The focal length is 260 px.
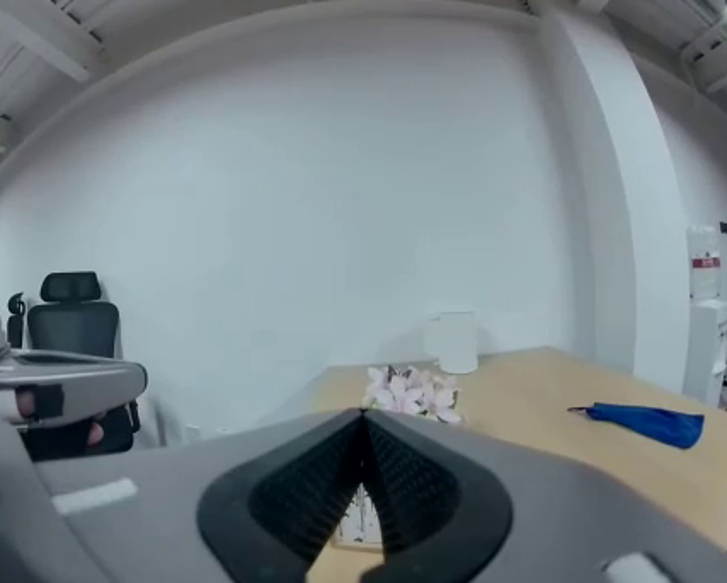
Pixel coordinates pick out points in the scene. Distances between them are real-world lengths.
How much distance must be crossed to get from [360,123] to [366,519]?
1285 millimetres

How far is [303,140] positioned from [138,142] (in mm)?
1050

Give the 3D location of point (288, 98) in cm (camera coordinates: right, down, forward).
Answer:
(-36.0, -92.6, 103.1)

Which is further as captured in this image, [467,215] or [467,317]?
[467,215]

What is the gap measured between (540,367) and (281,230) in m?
1.15

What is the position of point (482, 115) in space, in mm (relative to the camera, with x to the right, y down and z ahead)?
(559, -823, 997)

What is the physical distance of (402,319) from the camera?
104.6 cm

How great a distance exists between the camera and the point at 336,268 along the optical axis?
1.05 metres

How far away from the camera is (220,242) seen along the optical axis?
1.07 metres

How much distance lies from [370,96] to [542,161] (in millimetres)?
865

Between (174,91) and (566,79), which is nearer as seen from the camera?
(566,79)

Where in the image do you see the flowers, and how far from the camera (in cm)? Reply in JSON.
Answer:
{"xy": [412, 392], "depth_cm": 34.0}

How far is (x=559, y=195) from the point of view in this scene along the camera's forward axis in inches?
39.20

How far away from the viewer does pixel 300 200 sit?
1.05 m

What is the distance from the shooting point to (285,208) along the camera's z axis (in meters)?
1.05

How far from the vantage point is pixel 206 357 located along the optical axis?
42.93 inches

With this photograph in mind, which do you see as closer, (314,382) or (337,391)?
(337,391)

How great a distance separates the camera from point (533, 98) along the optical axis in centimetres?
97.9

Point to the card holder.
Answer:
(360, 513)
